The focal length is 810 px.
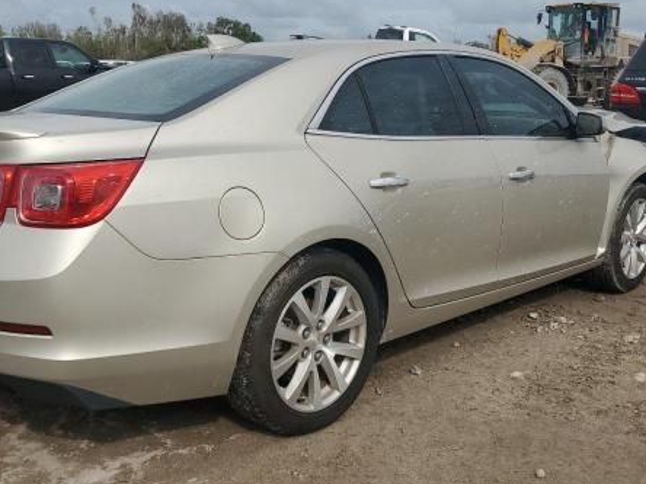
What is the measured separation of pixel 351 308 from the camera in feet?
11.0

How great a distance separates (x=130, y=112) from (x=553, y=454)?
2108 mm

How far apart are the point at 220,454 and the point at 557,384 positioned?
167cm

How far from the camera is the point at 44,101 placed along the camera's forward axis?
12.3 feet

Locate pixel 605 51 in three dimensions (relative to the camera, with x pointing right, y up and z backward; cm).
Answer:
(794, 536, -2323)

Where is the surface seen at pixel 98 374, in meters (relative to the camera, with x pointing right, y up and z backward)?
(-0.75, -0.44, -2.66)

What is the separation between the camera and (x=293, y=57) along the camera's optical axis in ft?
11.4

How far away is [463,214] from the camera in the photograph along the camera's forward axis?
150 inches

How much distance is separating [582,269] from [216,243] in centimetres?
282

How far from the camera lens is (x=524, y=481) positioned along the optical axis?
2978 millimetres

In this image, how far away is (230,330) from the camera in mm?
2887

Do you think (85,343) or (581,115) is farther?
(581,115)

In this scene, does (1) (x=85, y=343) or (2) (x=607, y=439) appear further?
(2) (x=607, y=439)

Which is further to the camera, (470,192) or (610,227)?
(610,227)

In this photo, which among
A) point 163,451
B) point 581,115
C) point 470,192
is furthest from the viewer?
point 581,115

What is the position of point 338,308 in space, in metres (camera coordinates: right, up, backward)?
(0.06, -0.27, -3.26)

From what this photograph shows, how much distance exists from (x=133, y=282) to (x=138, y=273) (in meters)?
0.03

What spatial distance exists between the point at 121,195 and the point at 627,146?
3.68 meters

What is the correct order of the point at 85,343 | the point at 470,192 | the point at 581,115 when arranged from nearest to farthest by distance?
the point at 85,343 < the point at 470,192 < the point at 581,115

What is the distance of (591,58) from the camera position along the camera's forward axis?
23006 millimetres

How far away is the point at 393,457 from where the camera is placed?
10.3 ft

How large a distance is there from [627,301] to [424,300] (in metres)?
2.01

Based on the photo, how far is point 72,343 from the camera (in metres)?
2.60
